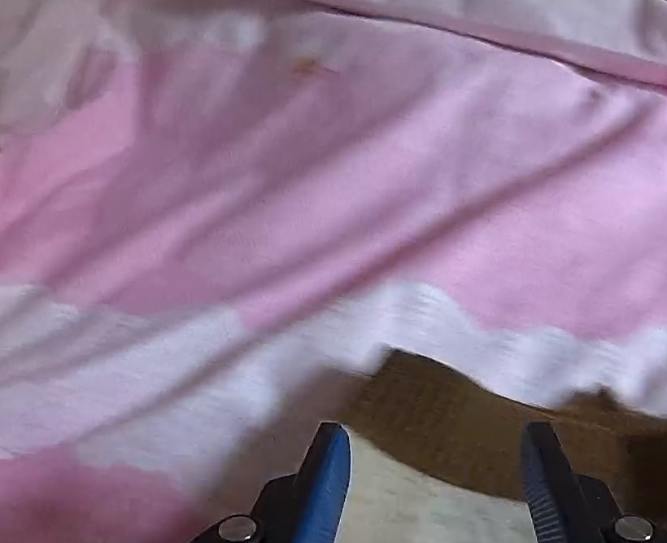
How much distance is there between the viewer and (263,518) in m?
0.084

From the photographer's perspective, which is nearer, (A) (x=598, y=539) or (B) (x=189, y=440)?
(A) (x=598, y=539)

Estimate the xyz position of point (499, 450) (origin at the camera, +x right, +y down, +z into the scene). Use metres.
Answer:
(0.071, 0.079, 0.201)

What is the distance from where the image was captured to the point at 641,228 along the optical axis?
0.944 feet

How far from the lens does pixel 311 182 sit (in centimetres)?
34.0

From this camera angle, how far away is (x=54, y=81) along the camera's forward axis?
1.456 feet

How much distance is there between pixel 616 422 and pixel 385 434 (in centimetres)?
11.5

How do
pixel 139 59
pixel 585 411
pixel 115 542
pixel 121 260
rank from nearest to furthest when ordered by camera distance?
pixel 115 542 < pixel 585 411 < pixel 121 260 < pixel 139 59

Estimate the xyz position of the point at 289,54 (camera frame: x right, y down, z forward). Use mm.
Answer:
(-43, -184, 402)

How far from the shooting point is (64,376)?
256mm

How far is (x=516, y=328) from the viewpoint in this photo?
260mm

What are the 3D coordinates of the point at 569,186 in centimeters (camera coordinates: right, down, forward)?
(15.3, -5.9, 30.2)

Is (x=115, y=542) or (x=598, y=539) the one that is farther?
(x=115, y=542)

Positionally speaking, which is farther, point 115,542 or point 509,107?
point 509,107

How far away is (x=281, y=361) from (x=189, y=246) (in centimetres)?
12.6

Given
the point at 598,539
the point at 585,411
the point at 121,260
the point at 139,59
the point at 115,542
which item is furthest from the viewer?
the point at 139,59

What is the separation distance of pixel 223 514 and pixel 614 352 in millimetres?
222

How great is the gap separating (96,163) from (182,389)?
0.279m

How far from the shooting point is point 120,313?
301mm

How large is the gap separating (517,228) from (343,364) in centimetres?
13.5

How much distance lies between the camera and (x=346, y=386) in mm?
244

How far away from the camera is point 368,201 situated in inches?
13.08

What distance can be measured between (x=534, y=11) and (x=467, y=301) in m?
0.270
